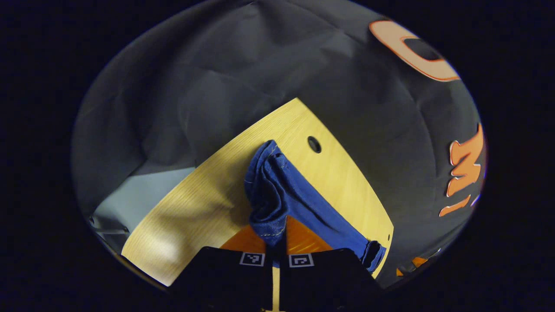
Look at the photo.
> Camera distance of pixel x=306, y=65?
37.7 centimetres
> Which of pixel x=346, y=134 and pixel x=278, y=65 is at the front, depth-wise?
pixel x=278, y=65
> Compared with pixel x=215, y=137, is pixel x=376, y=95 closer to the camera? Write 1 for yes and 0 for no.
1
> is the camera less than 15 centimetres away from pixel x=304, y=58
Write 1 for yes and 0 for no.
0
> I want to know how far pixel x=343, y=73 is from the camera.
33.9 centimetres
